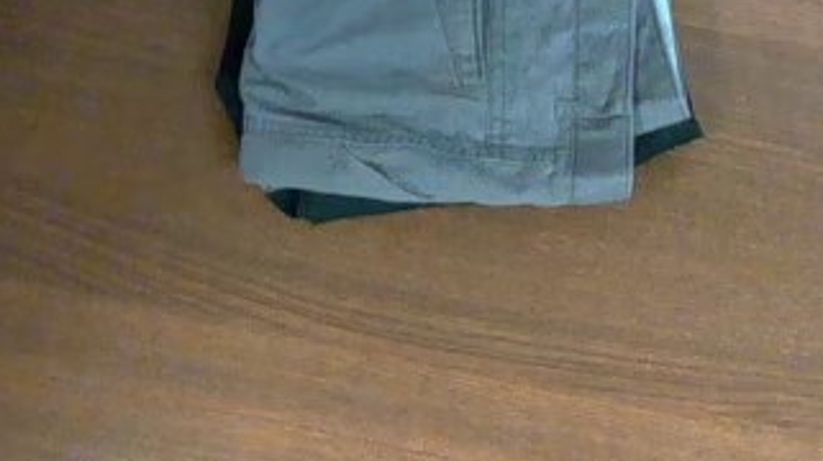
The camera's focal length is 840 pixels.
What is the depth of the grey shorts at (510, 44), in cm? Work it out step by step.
Actual size ≈ 26.0 cm
Opposite edges: (249, 44), (675, 44)
Size in pixels = 675 - 249 = 426 px
Depth = focal length × actual size / size in pixels = 840 × 26.0 / 426 = 51.3 cm
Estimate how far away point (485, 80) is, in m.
0.519
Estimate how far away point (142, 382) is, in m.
0.519
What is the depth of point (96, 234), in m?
0.544
